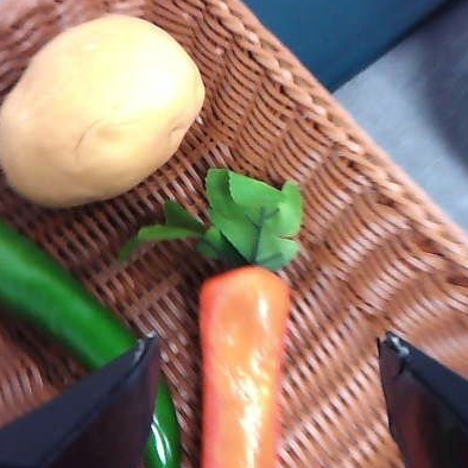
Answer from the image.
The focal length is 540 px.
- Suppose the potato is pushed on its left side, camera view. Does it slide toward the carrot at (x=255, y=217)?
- yes
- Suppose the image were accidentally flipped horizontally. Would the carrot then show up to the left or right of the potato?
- left
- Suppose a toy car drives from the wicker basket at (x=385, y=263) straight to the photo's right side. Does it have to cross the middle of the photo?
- no
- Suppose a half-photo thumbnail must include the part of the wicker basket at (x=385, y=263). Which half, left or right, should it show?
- right
